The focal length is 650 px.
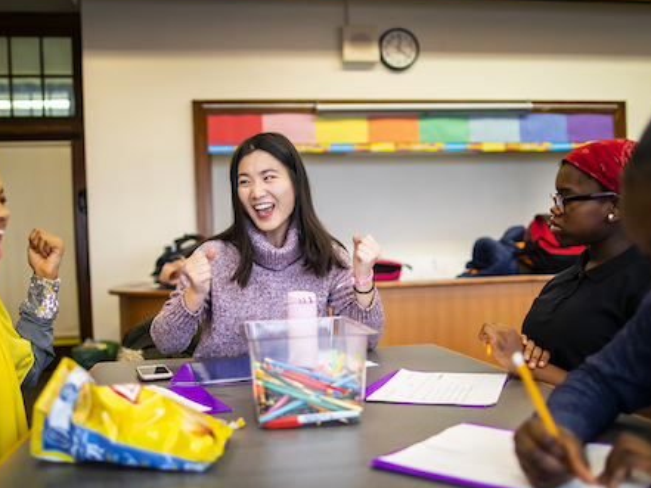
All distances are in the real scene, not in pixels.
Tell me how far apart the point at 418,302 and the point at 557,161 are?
1.88m

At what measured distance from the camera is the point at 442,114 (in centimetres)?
453

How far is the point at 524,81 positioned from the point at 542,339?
11.6 feet

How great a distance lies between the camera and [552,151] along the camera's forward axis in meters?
4.73

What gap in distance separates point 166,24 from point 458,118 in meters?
2.08

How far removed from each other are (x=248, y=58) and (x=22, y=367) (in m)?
3.30

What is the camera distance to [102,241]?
4.38 meters

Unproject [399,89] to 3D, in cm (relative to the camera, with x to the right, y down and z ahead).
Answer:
(51, -107, 458)

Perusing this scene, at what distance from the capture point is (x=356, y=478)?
822 millimetres

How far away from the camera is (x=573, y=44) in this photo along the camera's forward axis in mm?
4798

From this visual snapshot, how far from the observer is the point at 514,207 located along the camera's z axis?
4.87 m

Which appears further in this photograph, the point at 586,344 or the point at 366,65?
the point at 366,65

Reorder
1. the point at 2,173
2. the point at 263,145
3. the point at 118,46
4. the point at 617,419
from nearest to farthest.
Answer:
the point at 617,419, the point at 263,145, the point at 118,46, the point at 2,173

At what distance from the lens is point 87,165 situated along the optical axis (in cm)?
435

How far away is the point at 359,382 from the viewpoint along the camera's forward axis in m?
1.08

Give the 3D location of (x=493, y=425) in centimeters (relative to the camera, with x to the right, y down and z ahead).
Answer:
(27, 29, 103)

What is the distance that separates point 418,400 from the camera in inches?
47.3

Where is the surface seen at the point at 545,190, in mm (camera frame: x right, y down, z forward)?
(1646, -396, 4900)

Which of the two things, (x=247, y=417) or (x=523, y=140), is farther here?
(x=523, y=140)

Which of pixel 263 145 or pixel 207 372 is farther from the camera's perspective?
pixel 263 145

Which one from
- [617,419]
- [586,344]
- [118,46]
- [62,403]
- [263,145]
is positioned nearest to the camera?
[62,403]

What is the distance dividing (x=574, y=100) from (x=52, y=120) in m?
3.94

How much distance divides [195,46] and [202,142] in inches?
25.7
